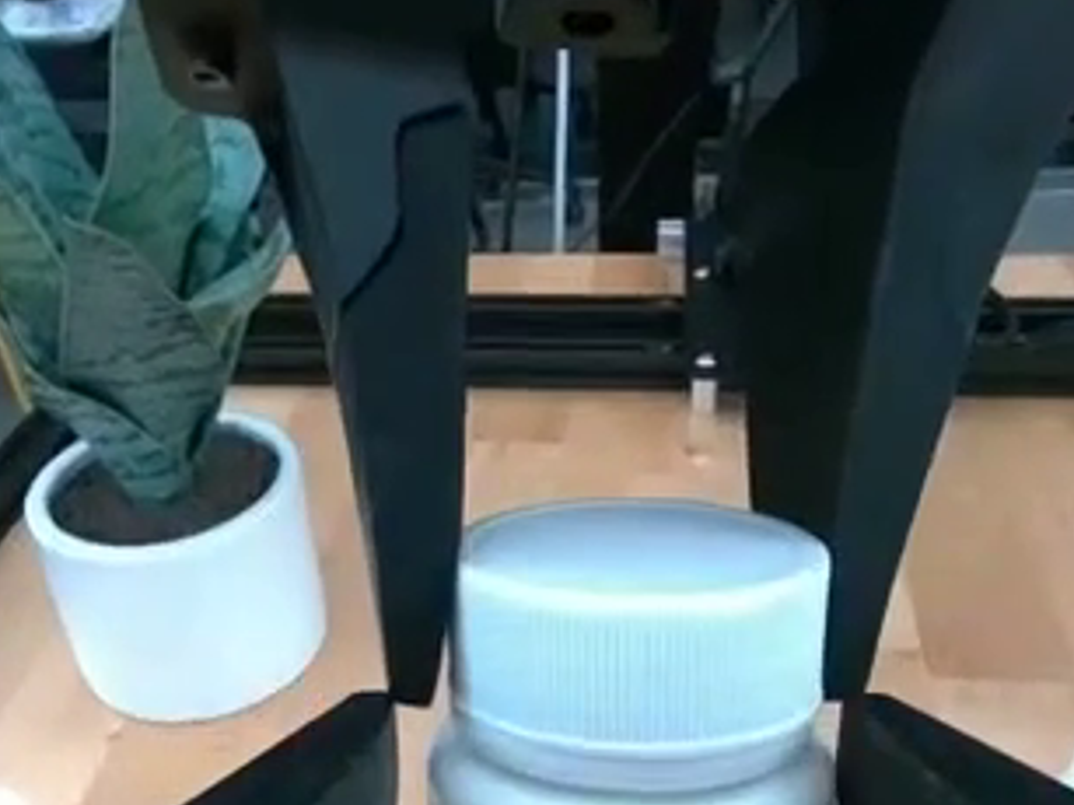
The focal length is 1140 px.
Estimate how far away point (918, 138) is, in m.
0.103
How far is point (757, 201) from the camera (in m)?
0.136
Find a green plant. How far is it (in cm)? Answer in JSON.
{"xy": [127, 257], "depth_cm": 29.4}
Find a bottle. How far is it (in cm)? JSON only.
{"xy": [631, 761], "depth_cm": 9.7}
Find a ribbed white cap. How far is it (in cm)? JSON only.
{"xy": [638, 603], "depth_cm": 9.5}
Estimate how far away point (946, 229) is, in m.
0.105
